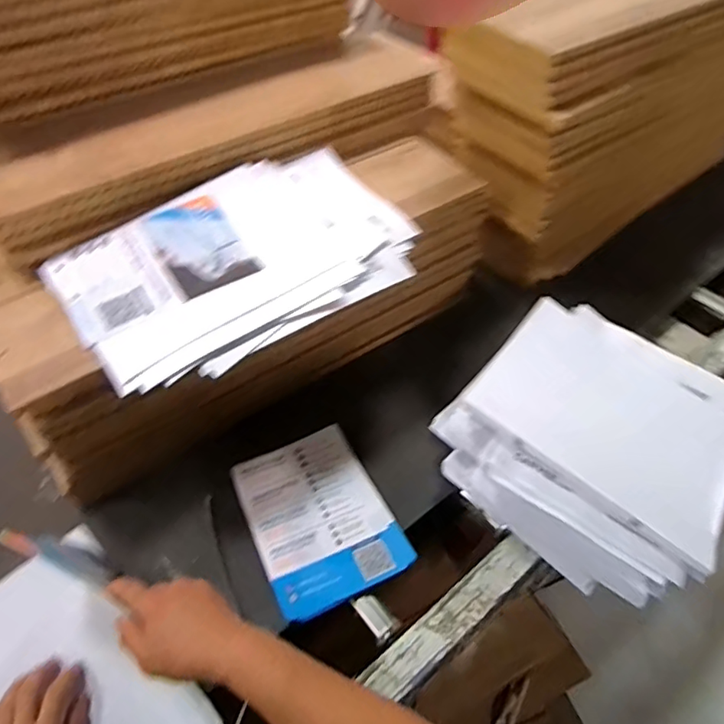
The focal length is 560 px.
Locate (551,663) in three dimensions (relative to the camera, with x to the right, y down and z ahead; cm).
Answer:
(31.2, 49.5, 91.3)

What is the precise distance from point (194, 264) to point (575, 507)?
1.668ft

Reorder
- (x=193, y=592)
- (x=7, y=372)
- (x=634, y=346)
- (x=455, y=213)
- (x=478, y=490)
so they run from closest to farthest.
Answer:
(x=193, y=592) → (x=7, y=372) → (x=478, y=490) → (x=634, y=346) → (x=455, y=213)

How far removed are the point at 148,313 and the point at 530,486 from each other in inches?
18.14

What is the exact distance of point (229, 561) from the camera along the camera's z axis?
0.649 m

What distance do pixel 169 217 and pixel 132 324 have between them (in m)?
0.172

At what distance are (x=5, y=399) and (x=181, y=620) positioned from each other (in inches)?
11.46

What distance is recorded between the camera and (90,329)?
0.600m

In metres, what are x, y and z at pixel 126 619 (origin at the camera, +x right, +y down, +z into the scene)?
(-0.195, 0.213, 0.459)

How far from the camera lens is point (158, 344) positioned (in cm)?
58.3

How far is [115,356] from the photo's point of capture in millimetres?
579

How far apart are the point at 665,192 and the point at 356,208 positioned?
0.743m

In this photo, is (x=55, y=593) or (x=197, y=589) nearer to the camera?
(x=197, y=589)

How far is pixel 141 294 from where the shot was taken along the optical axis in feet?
2.072

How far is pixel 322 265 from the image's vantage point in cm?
66.2

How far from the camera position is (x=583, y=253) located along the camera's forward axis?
948 mm

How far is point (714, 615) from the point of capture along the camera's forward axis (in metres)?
1.511

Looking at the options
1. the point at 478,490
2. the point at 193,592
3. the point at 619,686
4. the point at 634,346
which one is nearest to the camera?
the point at 193,592

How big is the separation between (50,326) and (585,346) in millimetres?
646

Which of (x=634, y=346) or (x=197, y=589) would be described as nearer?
(x=197, y=589)

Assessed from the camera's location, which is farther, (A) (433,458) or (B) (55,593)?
(A) (433,458)

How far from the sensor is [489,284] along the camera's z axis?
1050 mm

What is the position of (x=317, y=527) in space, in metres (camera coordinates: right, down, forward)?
(-0.054, 0.202, 0.676)
